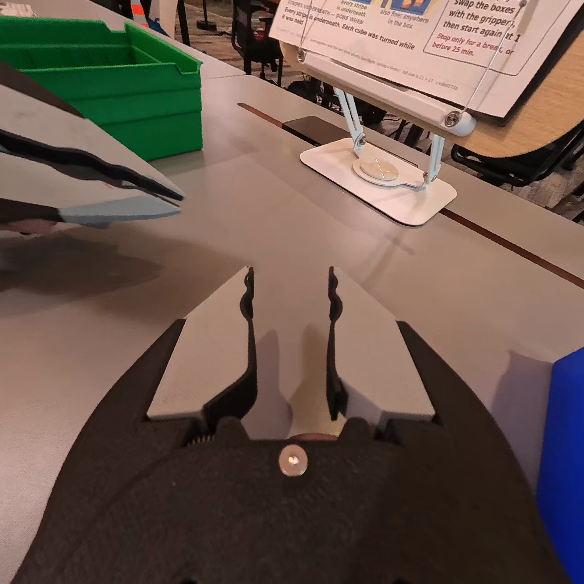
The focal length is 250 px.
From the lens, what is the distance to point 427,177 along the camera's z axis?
0.356m

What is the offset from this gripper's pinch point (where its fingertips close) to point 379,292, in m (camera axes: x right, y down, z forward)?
(0.089, 0.015, 0.097)

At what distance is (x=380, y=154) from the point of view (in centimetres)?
43.9

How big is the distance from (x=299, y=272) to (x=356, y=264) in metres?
0.067

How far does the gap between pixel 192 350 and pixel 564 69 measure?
1.007 feet

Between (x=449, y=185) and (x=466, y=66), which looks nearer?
(x=466, y=66)

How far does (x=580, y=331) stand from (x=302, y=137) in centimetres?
48.6

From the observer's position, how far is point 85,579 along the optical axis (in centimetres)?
3.6

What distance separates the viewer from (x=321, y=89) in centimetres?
194.7

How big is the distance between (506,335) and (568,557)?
0.531 feet

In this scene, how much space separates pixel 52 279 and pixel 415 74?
372 millimetres

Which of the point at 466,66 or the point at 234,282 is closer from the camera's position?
the point at 234,282

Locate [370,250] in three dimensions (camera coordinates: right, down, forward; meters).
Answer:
(0.092, -0.049, 0.287)

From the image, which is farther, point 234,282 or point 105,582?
point 234,282

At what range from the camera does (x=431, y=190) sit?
38.5 cm

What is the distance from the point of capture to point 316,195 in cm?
34.3

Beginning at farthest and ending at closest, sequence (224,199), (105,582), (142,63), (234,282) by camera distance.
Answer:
(142,63)
(224,199)
(234,282)
(105,582)

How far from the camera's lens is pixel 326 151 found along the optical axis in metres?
0.420

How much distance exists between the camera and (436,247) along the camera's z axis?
1.010 feet

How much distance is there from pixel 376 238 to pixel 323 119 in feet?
1.225

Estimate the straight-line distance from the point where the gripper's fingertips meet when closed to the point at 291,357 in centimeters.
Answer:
8.0

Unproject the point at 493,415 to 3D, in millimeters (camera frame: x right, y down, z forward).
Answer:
(155, 95, 189)

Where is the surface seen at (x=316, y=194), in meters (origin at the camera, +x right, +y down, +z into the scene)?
(0.034, -0.137, 0.344)

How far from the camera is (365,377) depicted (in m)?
0.072

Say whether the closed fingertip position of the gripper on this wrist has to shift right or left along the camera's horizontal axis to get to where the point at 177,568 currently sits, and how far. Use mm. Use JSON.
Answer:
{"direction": "left", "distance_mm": 17}

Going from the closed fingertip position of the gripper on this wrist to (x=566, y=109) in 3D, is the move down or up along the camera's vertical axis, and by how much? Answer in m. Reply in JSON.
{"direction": "up", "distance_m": 0.122}

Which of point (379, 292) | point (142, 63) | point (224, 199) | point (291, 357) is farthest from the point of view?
point (142, 63)
